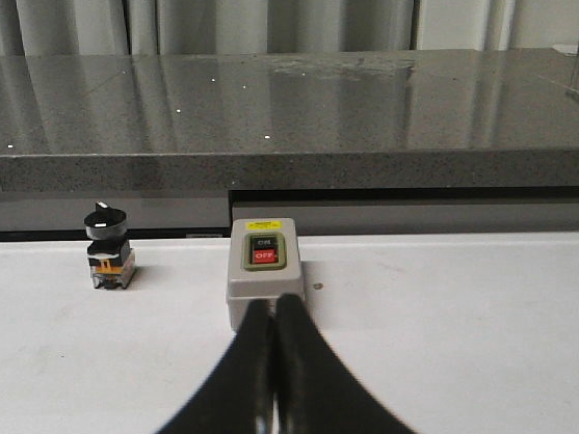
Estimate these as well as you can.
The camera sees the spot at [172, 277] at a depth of 18.5 inches.
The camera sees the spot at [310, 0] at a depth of 41.5 inches.
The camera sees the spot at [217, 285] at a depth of 18.1 inches.
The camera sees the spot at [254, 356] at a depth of 3.4 inches.
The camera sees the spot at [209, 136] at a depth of 21.3 inches.
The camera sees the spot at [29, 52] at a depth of 40.3 inches.
